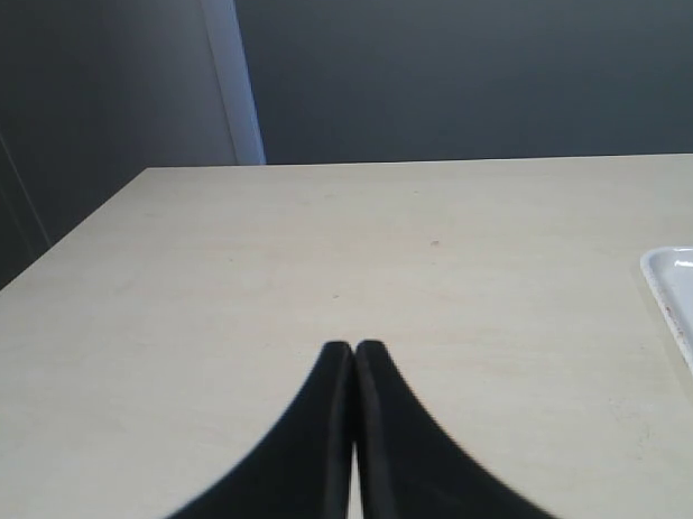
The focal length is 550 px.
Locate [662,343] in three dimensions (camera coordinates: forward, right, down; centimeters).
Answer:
(38.9, 21.9, 5.8)

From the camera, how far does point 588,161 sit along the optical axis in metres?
0.648

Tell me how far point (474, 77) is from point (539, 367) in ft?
2.087

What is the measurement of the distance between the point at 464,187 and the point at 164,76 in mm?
620

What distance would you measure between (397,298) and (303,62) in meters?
0.598

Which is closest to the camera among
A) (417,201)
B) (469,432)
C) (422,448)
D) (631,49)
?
(422,448)

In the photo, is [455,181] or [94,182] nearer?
[455,181]

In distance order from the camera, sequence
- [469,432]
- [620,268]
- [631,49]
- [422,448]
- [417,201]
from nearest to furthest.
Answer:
[422,448], [469,432], [620,268], [417,201], [631,49]

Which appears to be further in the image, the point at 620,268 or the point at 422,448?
the point at 620,268

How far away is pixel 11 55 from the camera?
1051mm

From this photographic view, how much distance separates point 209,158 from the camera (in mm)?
1041

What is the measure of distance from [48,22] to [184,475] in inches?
37.81

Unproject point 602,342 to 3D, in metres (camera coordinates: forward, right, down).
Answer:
(0.395, 0.181, 0.058)

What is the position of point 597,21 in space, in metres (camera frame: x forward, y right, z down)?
(0.814, 0.372, -0.353)

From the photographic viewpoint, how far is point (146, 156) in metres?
1.070

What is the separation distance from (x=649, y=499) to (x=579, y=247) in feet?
0.823

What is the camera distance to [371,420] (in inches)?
3.37

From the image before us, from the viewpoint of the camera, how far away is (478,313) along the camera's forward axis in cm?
43.3

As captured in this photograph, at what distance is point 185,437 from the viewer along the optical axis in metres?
0.360

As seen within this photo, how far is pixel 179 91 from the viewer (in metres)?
0.978

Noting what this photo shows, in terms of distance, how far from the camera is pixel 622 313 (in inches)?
16.53

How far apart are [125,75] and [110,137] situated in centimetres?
14.0

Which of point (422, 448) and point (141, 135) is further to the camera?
point (141, 135)
